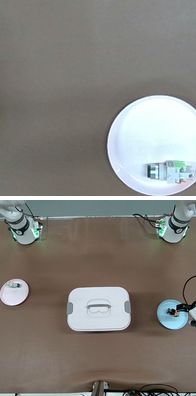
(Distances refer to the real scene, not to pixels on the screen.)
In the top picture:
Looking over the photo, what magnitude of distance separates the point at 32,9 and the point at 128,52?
7.21 inches

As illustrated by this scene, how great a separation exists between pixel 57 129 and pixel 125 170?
5.71 inches

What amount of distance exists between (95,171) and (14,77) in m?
0.225

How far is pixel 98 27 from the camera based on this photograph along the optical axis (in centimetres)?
62.7

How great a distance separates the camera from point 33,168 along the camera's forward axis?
26.99 inches

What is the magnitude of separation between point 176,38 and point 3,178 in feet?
1.344

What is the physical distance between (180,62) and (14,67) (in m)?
0.297

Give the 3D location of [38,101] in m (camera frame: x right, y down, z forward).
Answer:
(-0.106, 0.006, 0.664)

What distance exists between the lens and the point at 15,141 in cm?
68.2

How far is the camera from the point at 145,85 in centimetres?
63.2

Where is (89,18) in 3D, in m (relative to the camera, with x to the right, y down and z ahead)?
(-0.013, -0.139, 0.627)

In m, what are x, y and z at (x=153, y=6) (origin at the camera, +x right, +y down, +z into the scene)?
(0.096, -0.161, 0.608)

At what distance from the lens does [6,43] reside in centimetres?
65.5

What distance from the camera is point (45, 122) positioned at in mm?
668

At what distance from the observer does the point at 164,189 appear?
64.2 cm

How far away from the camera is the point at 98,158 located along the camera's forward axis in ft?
2.183

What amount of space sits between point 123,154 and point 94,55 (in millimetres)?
186

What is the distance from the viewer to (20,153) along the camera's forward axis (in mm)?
684
